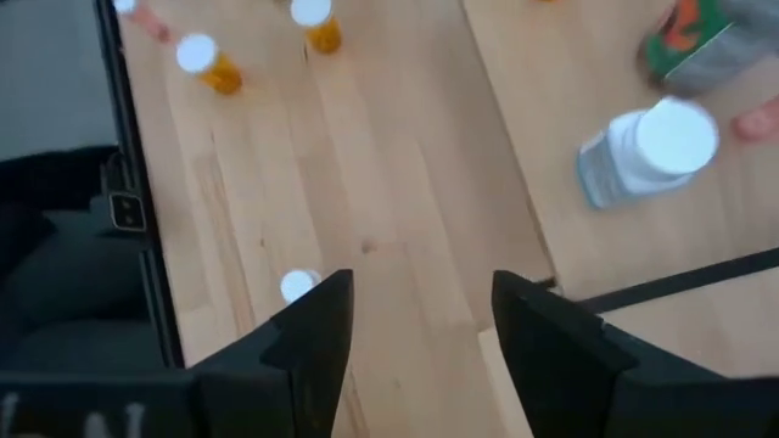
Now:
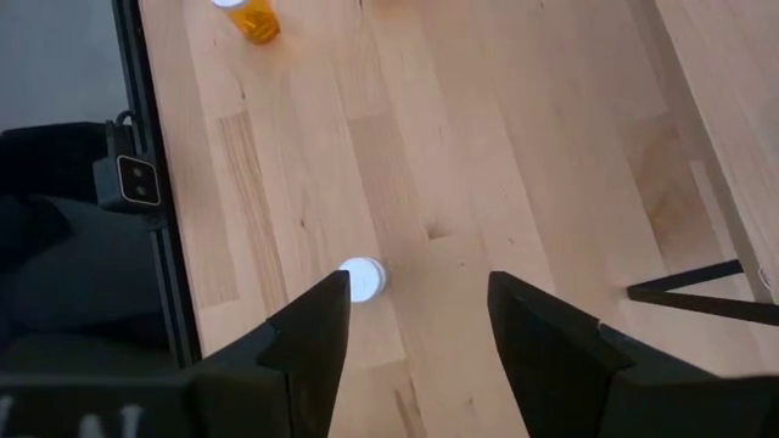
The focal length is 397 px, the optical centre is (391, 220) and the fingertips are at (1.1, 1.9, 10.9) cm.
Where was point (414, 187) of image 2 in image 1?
[351, 212]
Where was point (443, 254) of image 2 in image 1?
[374, 265]
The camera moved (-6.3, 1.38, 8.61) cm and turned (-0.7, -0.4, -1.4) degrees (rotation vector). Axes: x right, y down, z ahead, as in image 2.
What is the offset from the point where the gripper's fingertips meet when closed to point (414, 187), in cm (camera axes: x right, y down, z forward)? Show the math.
Match in image 1: (351, 212)
Lens distortion: small
Without the rotation = (351, 212) rotated by (0.7, 0.4, 1.4) degrees = (354, 206)
Disparity in x = 354 - 414 = -60 px
Pixels from centre = 354 - 391 = -37 px
Depth = (focal length · move right - pixels from centre · move ahead) / disparity = (397 · (-6.3) - (-37) · 8.61) / (-60) = (-2501.1 - (-318.57)) / (-60) = -2182.53 / (-60) = 36.4 cm
Right of the camera = (x - centre x) · depth / focal length = (414 - 391) · 36.4 / 397 = 2.1 cm
Down from the camera = (y - centre y) · depth / focal length = (187 - 220) · 36.4 / 397 = -3.0 cm
From the fingertips = (right, down, depth) - fingertips = (2.1, -3.0, 36.4) - (1.1, 1.9, 10.9) = (1.0, -4.9, 25.5) cm
Is that point where the fingertips would close? no
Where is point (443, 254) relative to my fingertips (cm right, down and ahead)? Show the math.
Match in image 1: (374, 265)
Lens distortion: small
Without the rotation = (374, 265) rotated by (0.7, 0.4, 1.4) degrees = (376, 260)
Disparity in x = 376 - 443 = -67 px
Pixels from centre = 376 - 391 = -15 px
Depth = (focal length · move right - pixels from centre · move ahead) / disparity = (397 · (-6.3) - (-15) · 8.61) / (-67) = (-2501.1 - (-129.15)) / (-67) = -2371.95 / (-67) = 35.4 cm
Right of the camera = (x - centre x) · depth / focal length = (443 - 391) · 35.4 / 397 = 4.6 cm
Down from the camera = (y - centre y) · depth / focal length = (254 - 220) · 35.4 / 397 = 3.0 cm
From the fingertips = (right, down, depth) - fingertips = (4.6, 3.0, 35.4) - (1.1, 1.9, 10.9) = (3.5, 1.1, 24.5) cm
Is that point where the fingertips would close? no
